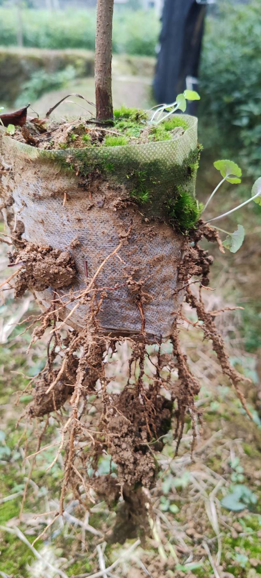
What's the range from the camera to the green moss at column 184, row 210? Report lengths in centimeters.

23.8cm or so.

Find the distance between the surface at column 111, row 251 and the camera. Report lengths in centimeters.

23.9cm.

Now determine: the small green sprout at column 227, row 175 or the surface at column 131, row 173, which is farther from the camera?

It would be the small green sprout at column 227, row 175.

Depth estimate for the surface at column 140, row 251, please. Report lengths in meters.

Around 0.240m.

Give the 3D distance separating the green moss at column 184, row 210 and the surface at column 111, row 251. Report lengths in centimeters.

Approximately 4.2cm.

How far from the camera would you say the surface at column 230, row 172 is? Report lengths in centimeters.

It's 26.1cm away.

